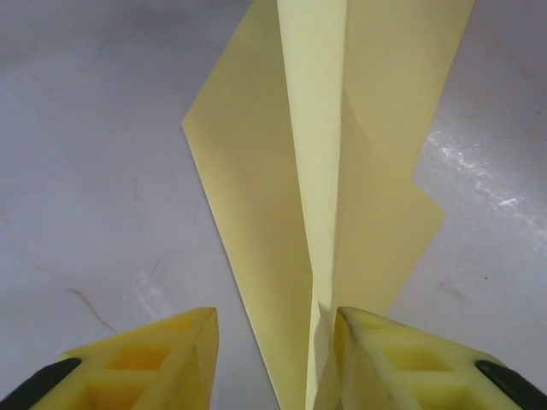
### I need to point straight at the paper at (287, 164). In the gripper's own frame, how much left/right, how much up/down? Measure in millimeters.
The gripper should go 4 mm to the right and 26 mm up.

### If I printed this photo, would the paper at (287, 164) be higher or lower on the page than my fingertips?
The paper at (287, 164) is higher in the photo.

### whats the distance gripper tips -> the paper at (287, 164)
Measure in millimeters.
Close to 66 mm.

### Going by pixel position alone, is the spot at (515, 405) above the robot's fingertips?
No.

